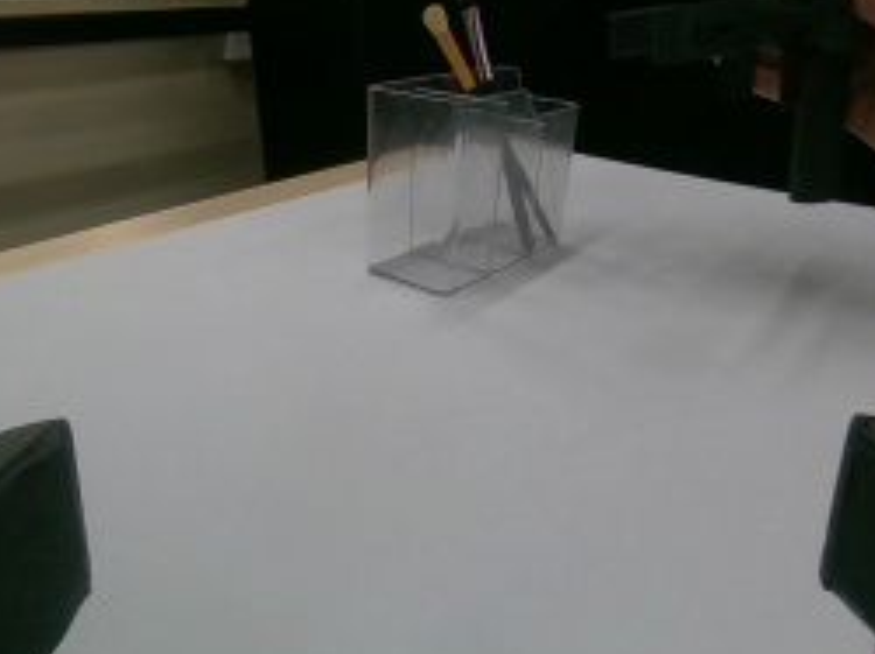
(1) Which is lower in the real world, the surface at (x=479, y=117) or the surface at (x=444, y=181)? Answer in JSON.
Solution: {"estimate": "surface at (x=444, y=181)"}
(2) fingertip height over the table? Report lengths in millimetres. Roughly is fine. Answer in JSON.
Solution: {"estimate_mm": 101}
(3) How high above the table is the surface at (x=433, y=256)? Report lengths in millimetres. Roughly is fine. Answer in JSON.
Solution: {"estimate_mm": 18}
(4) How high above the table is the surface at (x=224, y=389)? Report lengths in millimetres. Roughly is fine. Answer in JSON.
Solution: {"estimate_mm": 0}
